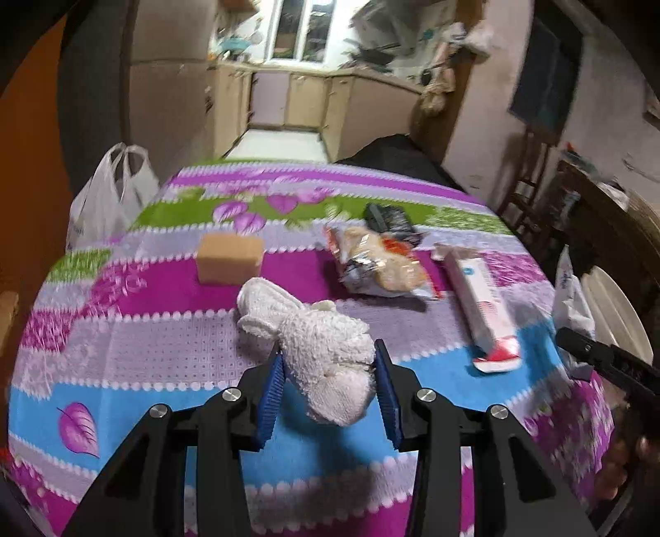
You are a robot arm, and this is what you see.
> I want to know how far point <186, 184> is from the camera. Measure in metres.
0.297 meters
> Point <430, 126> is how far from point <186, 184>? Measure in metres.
1.515 meters
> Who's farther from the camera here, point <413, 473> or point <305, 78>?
Point <305, 78>
